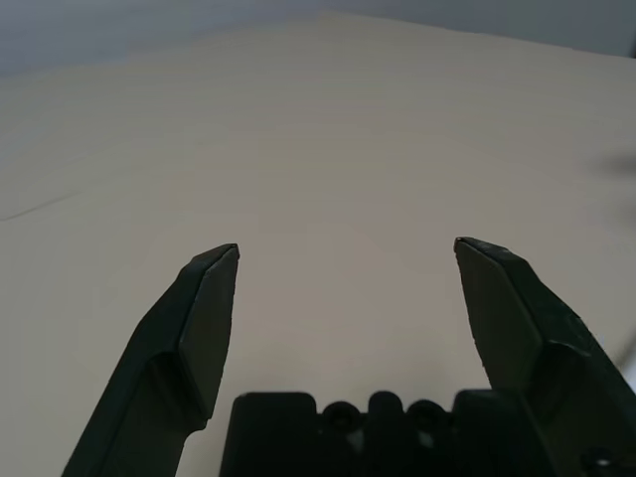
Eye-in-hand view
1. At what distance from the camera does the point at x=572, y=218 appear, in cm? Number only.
31.3
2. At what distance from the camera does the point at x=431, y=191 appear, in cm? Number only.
35.1
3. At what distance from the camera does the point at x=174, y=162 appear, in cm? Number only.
42.1
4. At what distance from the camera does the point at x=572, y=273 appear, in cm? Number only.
26.7
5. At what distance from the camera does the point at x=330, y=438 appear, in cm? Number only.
6.2
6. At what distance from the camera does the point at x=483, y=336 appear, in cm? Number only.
10.8
